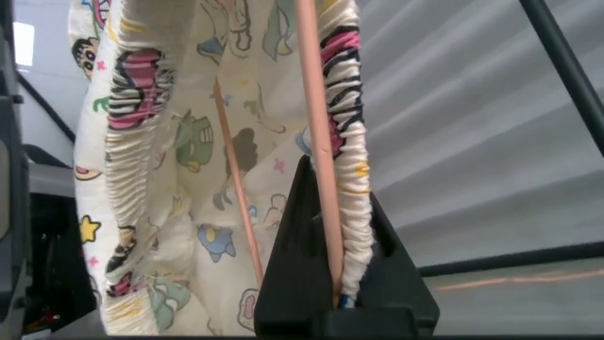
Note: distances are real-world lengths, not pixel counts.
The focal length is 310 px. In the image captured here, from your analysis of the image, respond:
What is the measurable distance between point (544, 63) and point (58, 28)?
1.654m

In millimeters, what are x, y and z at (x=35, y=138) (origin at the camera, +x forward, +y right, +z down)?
(946, -819, -94)

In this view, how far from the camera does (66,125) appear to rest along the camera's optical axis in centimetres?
100.8

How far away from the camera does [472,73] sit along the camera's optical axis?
1.101 meters

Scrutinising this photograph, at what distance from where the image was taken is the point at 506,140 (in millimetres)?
1017

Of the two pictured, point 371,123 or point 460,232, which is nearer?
point 460,232

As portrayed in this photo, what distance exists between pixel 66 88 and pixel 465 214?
58.31 inches

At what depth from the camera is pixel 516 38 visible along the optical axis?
983 mm

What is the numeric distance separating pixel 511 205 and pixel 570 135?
260 millimetres

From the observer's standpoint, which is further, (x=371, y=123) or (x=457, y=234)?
(x=371, y=123)

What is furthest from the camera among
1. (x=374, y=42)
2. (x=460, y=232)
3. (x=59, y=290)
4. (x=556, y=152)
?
(x=374, y=42)

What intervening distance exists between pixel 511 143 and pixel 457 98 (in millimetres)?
252

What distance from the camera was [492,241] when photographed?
103.7 cm

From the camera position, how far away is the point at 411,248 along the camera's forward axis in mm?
1276

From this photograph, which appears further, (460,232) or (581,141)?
(460,232)

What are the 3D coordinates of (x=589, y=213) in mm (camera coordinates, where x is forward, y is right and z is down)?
(846, 809, 126)

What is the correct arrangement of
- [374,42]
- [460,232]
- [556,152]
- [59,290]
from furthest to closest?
[374,42] → [460,232] → [556,152] → [59,290]

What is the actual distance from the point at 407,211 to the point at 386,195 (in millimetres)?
120

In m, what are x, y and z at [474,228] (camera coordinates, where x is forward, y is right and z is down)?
(1.087, 0.623, 0.211)

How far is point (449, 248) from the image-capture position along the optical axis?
3.798ft

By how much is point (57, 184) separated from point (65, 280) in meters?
0.247

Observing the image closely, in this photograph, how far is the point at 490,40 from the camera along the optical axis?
1.049 meters

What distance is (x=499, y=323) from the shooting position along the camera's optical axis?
101.5 cm
